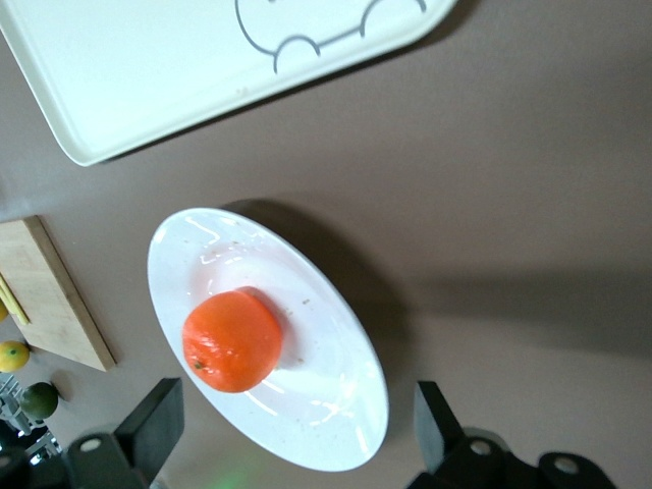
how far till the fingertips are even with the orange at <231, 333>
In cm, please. 8.6 cm.
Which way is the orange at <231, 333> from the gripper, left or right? Left.
